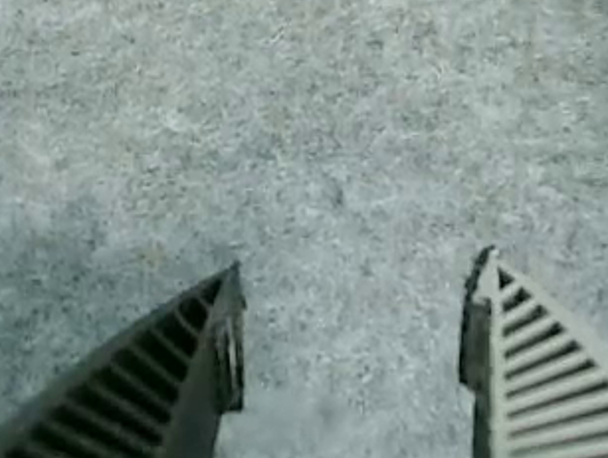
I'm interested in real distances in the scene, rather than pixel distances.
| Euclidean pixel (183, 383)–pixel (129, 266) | 9 cm |
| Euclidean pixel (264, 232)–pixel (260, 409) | 4 cm |
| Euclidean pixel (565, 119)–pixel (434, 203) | 4 cm |
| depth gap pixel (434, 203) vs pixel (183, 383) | 9 cm |
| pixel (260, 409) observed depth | 18 cm |
